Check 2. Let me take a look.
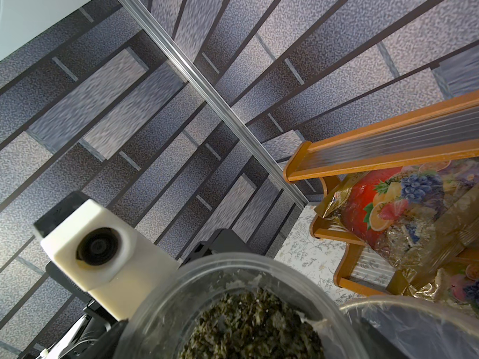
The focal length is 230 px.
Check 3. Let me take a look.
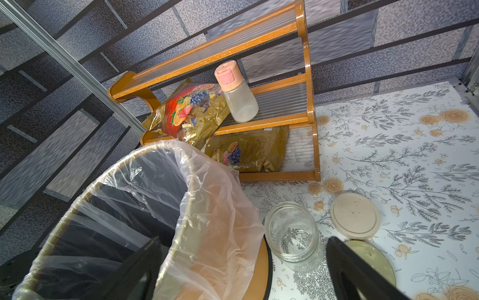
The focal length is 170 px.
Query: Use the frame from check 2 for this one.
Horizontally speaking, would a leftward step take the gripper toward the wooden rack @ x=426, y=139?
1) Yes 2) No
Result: 2
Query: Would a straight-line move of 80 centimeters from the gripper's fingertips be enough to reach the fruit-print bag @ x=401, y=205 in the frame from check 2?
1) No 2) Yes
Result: 2
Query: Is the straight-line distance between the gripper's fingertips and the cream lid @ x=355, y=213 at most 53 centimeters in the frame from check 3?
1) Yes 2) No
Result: 1
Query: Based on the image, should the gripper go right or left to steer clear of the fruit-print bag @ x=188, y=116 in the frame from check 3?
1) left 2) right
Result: 2
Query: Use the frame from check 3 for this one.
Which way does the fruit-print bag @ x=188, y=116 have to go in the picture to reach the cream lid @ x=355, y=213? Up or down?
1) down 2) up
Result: 1
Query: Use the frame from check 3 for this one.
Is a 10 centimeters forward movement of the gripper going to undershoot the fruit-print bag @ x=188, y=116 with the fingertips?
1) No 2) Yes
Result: 2
